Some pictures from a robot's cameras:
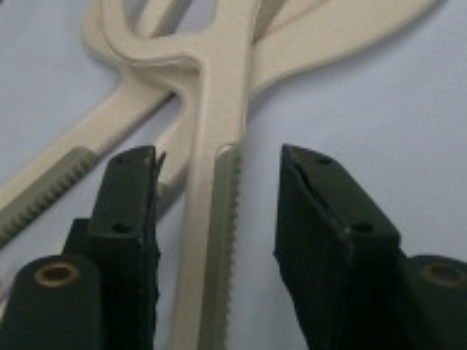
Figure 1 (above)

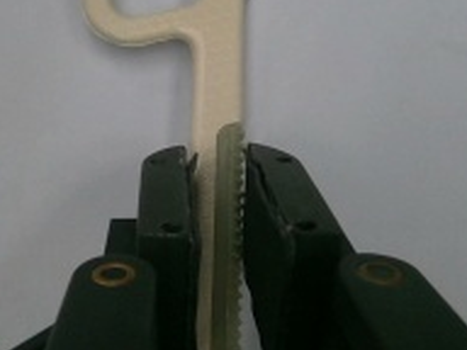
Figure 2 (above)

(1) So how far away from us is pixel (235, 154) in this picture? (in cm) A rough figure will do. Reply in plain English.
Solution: From the look of it, pixel (235, 154) is 10 centimetres from the camera.
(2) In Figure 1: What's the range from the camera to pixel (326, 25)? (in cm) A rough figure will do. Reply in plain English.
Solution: The range from the camera to pixel (326, 25) is 14 centimetres.
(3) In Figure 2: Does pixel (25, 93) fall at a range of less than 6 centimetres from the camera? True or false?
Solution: false
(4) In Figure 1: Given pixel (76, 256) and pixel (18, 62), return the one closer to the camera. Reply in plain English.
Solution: The nearer to the camera, of pixel (76, 256) and pixel (18, 62), is pixel (76, 256).
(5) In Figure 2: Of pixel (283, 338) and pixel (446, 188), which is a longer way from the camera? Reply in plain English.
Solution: Checking pixel (283, 338) against pixel (446, 188), the farther from the camera turns out to be pixel (446, 188).
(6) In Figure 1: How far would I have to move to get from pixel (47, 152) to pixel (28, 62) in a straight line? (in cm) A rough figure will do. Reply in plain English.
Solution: Pixel (28, 62) lies at a distance from pixel (47, 152) of about 3 centimetres.
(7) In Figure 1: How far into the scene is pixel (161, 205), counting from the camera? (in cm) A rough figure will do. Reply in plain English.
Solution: From the lens, pixel (161, 205) is about 12 centimetres away.
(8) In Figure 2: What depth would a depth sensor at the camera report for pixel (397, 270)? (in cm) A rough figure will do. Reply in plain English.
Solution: Along the camera's viewing axis, pixel (397, 270) is 7 centimetres out.
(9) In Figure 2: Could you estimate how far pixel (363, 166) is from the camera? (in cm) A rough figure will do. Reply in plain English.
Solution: The z-distance from the camera to pixel (363, 166) is 12 centimetres.
